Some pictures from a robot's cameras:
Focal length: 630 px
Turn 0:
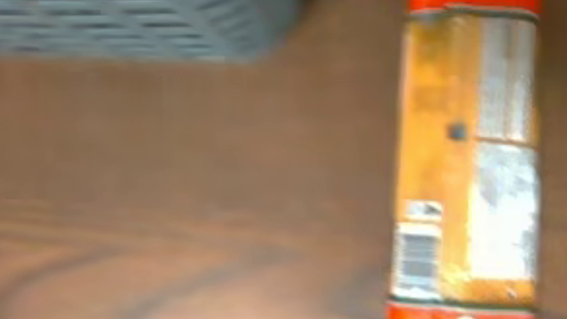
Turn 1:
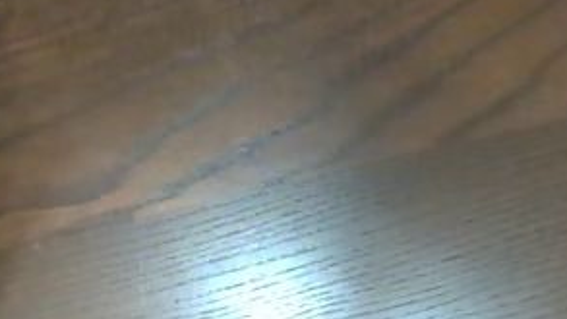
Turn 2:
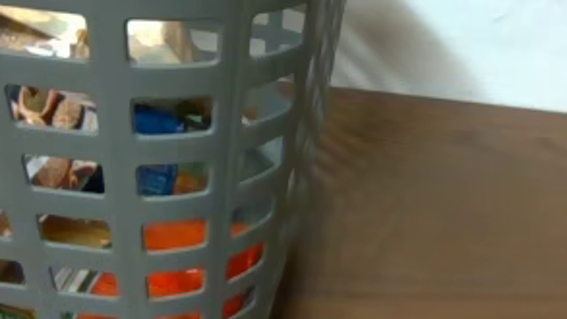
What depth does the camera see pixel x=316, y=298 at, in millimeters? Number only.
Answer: 358
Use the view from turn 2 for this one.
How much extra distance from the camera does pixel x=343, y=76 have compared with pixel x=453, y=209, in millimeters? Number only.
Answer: 179
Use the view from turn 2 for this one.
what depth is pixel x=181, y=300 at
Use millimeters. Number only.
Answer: 225
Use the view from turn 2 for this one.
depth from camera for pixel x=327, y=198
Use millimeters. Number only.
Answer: 448
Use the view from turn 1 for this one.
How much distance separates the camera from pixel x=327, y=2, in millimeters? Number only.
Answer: 254
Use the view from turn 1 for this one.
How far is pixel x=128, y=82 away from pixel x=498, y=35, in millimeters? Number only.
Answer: 157
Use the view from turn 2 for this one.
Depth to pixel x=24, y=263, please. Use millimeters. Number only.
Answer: 218
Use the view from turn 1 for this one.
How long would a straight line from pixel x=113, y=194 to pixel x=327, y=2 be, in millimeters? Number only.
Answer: 132
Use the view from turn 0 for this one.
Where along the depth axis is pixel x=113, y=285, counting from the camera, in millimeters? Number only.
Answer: 426
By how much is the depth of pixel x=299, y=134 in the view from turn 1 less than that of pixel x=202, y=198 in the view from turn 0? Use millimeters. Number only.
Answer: 153
